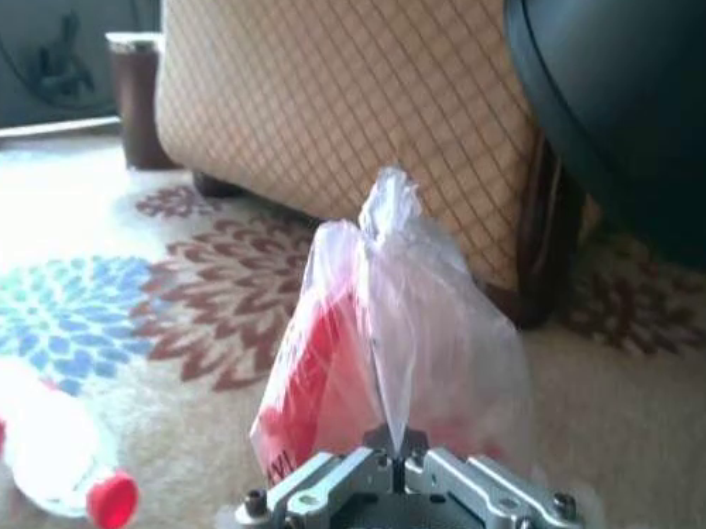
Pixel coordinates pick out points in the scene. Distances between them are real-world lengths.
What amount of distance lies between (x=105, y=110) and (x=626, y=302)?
1.740 metres

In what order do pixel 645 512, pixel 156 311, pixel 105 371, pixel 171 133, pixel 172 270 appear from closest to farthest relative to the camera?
pixel 645 512 < pixel 105 371 < pixel 156 311 < pixel 172 270 < pixel 171 133

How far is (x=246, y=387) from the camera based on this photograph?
19.42 inches

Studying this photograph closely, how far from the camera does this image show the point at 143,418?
456 millimetres

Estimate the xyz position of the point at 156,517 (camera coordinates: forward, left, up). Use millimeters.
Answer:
(362, 156, -151)

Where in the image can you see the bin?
[675, 88]

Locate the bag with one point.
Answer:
(384, 349)

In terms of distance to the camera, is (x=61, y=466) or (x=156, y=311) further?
(x=156, y=311)

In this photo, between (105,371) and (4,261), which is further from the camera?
(4,261)

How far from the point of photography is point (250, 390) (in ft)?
1.610

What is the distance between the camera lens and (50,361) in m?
0.534

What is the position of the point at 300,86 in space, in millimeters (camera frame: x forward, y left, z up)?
(716, 81, 204)

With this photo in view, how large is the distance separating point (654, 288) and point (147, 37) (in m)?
1.175

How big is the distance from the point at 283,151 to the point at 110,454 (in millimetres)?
451

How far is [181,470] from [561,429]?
13.94 inches

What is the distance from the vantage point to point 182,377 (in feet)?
1.671

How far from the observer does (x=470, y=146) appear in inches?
21.62

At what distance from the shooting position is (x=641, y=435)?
1.399 feet

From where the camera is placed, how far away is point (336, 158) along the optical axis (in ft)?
2.248

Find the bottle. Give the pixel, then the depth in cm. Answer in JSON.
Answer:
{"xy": [55, 443], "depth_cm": 36.7}
